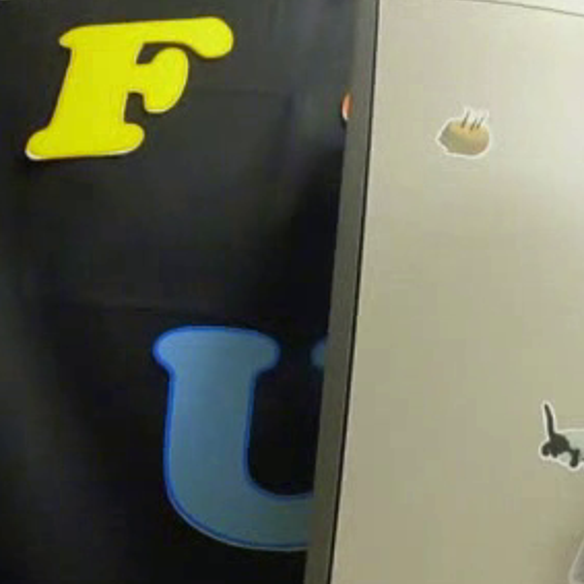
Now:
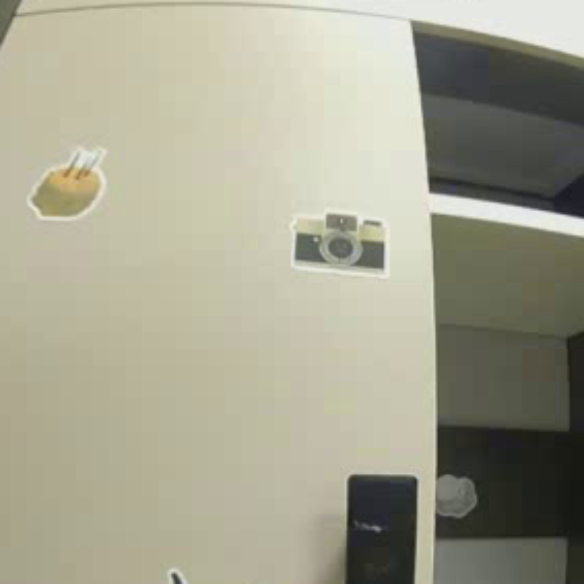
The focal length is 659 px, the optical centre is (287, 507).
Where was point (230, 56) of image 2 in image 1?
[563, 51]
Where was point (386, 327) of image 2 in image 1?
out of view
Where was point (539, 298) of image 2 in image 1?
out of view
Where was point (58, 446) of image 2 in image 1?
[472, 313]
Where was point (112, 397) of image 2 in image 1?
[510, 283]
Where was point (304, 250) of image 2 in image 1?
out of view
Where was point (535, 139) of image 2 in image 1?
out of view
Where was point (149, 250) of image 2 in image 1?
[531, 187]
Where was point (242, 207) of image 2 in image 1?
out of view
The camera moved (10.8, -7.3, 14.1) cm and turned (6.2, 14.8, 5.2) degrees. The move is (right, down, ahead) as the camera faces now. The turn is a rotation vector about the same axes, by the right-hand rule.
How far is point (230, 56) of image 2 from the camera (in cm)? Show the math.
Same point in image 1: (563, 51)
Lens distortion: too large to triangulate
Depth ≈ 29.9 cm
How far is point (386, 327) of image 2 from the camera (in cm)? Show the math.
Same point in image 1: out of view, so can't triangulate
Depth ≈ 31.1 cm
